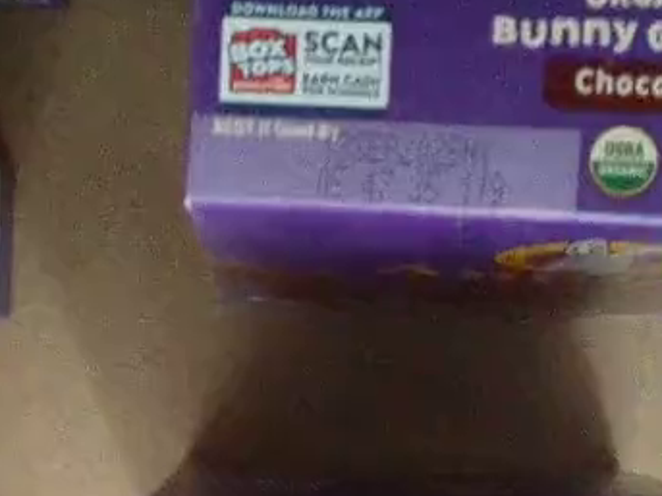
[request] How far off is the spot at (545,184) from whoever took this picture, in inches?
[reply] That's 7 inches.
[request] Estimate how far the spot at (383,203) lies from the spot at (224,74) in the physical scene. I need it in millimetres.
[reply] Just about 30 millimetres.
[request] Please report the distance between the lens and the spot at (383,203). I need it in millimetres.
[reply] 169 millimetres.
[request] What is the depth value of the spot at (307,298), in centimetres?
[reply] 32 centimetres or so.
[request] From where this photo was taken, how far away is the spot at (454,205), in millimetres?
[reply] The camera is 169 millimetres from the spot at (454,205).
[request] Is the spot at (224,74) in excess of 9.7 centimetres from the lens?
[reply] yes
